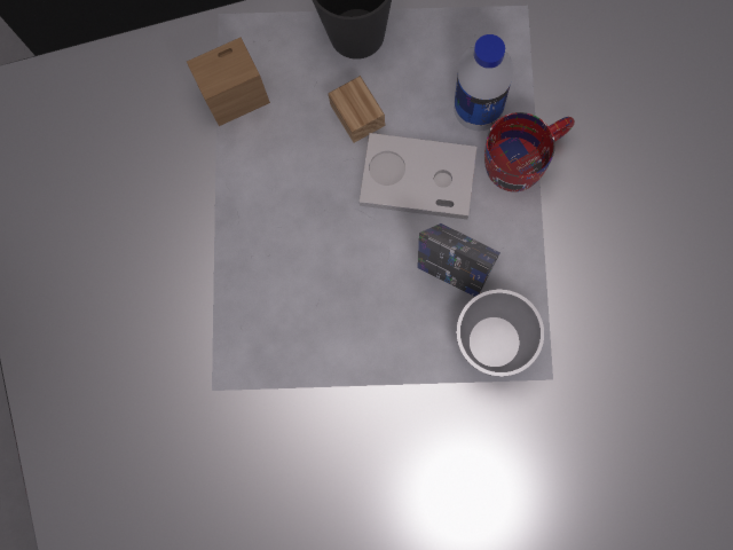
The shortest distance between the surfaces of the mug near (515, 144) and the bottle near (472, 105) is 1.4 centimetres.
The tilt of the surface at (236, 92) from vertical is 1°.
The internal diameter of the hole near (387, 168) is 4.0 centimetres.
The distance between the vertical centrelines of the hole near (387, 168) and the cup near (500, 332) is 22.2 centimetres.
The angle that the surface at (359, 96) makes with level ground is 0°.
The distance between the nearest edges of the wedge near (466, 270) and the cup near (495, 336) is 0.8 centimetres.
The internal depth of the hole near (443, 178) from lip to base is 1.0 centimetres.
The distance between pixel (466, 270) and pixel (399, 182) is 15.4 centimetres.
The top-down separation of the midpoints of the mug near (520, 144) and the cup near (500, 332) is 20.1 centimetres.
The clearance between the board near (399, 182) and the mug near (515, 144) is 1.0 centimetres.
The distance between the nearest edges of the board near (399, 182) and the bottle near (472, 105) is 2.4 centimetres.
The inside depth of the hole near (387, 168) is 0.7 centimetres.
